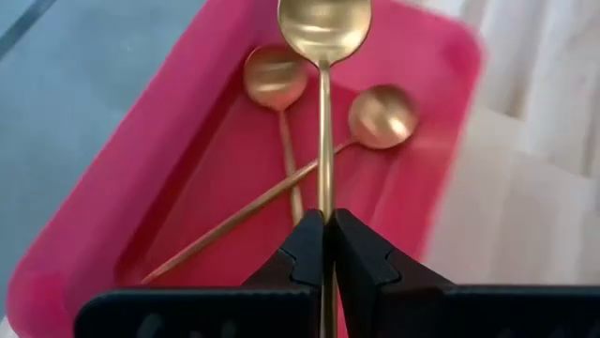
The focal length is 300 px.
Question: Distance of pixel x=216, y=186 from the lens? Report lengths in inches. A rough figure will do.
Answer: Looks like 7 in.

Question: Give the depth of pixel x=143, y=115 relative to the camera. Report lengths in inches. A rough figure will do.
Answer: About 5 in.

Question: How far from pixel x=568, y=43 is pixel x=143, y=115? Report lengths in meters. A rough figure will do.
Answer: That's roughly 0.28 m.

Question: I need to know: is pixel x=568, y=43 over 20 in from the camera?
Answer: No

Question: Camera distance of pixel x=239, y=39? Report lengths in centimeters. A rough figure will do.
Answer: It's 18 cm away.

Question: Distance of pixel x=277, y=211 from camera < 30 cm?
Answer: Yes

